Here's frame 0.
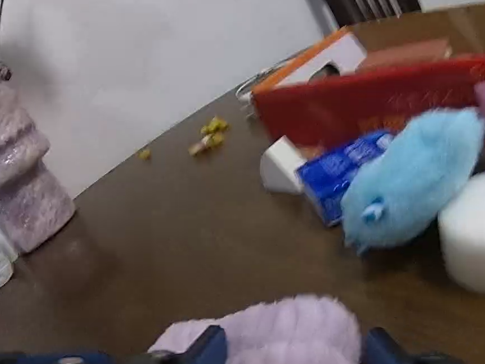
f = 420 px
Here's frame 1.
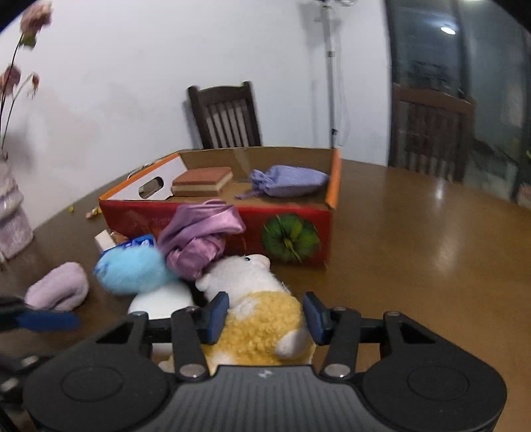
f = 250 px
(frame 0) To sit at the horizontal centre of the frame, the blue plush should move left.
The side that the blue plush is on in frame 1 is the left.
